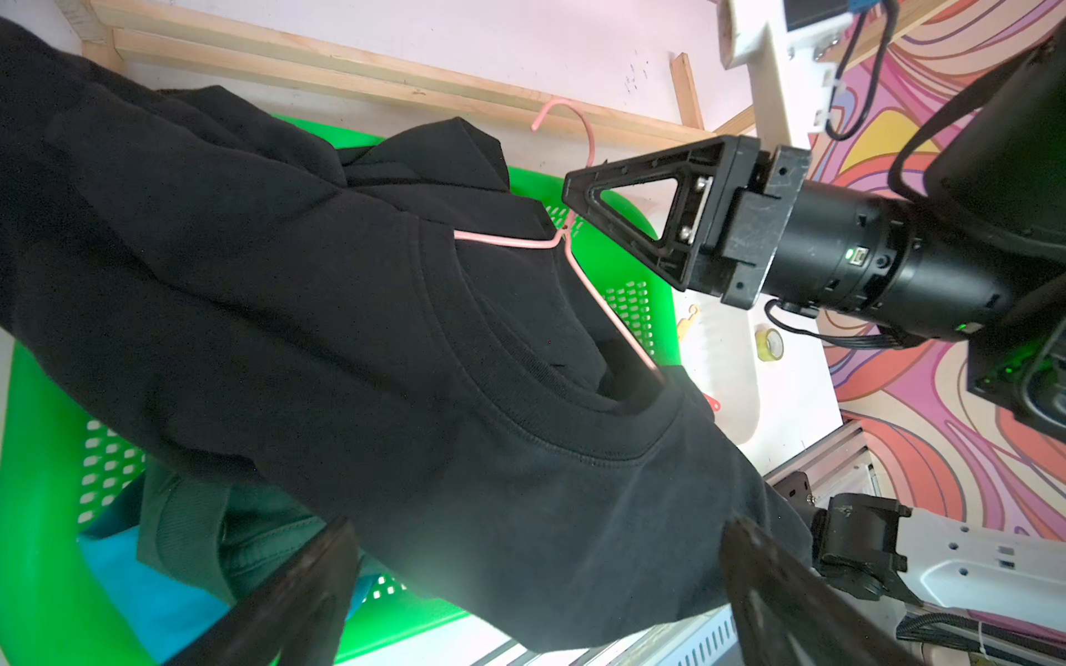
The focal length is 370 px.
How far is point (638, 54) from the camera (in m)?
0.525
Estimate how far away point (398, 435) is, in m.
0.159
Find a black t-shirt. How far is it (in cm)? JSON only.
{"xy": [246, 292], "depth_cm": 14.9}
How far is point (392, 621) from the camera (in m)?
0.190
